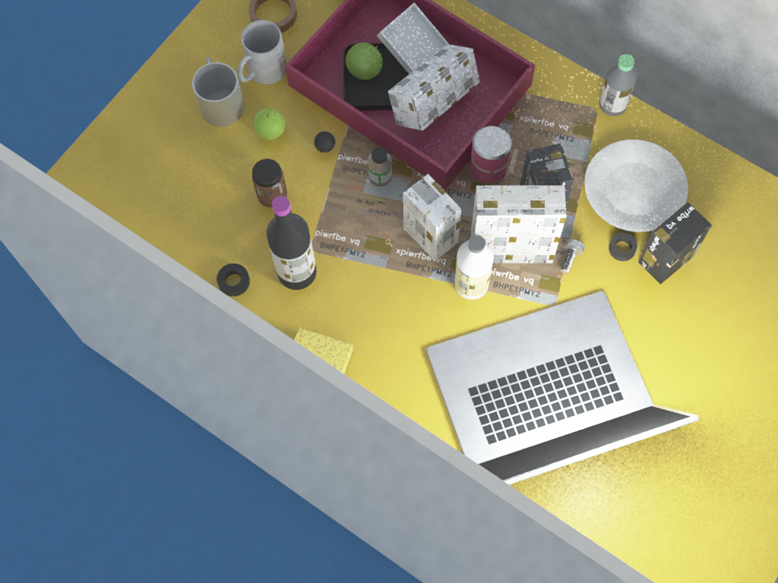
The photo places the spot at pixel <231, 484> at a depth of 2.80 m.
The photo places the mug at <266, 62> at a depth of 2.33 m.
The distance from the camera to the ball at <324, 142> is 2.30 m.
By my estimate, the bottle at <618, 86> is 2.26 m from the camera.
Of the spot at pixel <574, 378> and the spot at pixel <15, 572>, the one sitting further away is the spot at pixel <15, 572>.
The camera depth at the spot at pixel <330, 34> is 2.40 m.
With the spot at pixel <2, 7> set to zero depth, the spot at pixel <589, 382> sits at -1.17 m.
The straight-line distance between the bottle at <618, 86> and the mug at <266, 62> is 0.70 m.
